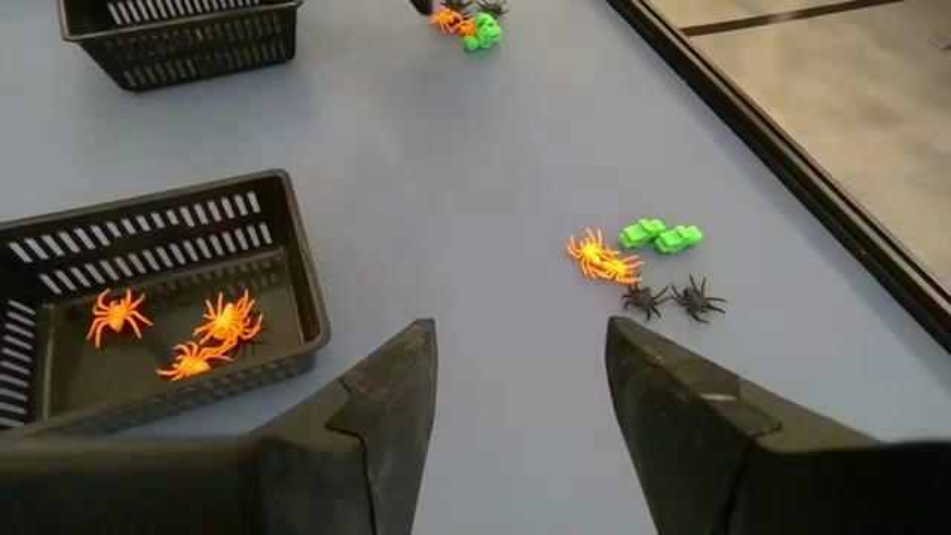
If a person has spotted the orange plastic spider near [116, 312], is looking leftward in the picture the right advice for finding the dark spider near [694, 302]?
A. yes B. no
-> B.
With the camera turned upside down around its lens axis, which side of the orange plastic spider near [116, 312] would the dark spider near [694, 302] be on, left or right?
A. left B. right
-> A.
